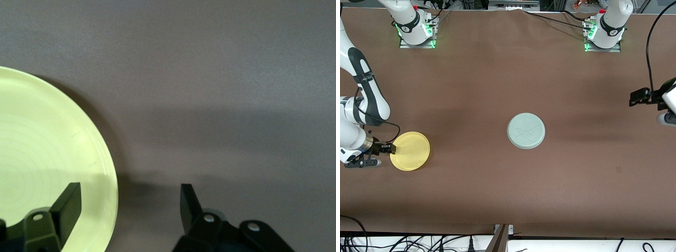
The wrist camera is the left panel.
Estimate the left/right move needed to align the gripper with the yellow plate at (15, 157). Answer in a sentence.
The TCP must translate sideways to align with the yellow plate at (15, 157), by 89 mm left.
